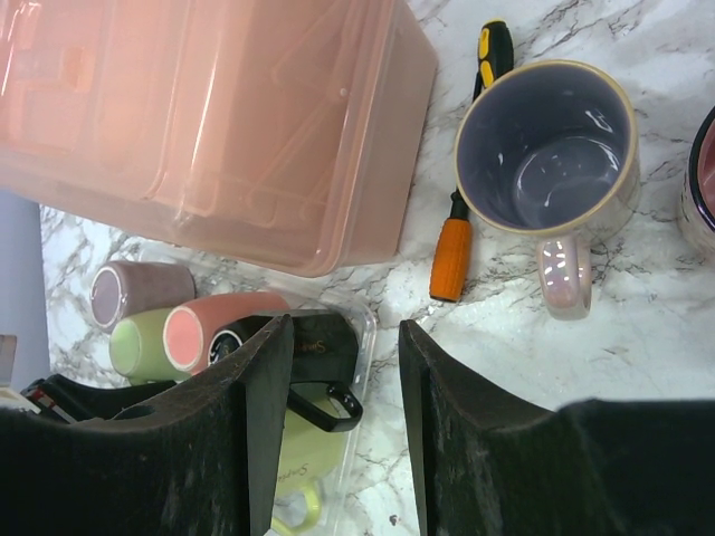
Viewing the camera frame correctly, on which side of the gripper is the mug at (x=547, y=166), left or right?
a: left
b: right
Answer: b
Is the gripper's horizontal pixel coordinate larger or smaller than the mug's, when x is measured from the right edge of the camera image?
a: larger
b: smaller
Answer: a
